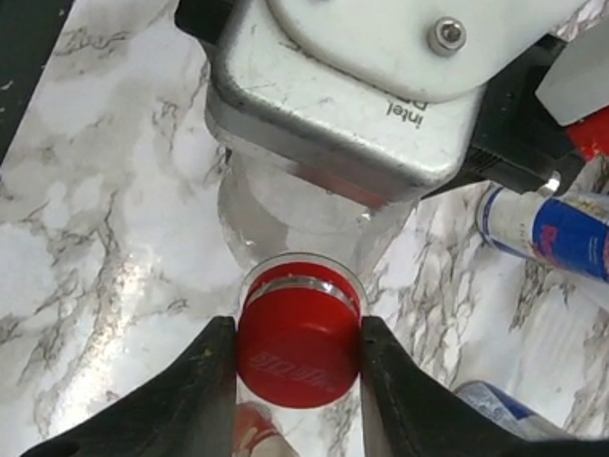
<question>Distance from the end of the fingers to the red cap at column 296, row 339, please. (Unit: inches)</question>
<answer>0.6 inches</answer>
